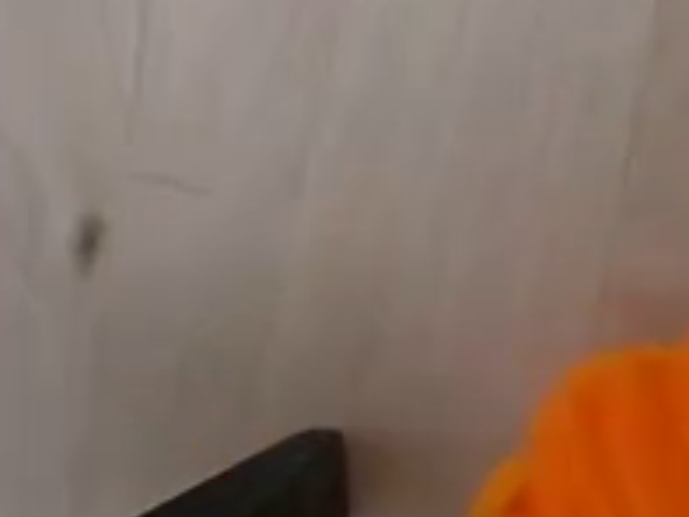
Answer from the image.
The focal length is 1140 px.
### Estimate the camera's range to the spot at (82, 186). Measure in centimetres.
11.2

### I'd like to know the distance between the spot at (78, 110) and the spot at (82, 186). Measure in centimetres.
0.7

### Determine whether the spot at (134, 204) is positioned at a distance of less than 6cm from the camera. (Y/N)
N

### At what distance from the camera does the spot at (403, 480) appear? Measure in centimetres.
11.0

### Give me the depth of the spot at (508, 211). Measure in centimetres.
10.4

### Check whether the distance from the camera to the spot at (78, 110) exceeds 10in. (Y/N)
N

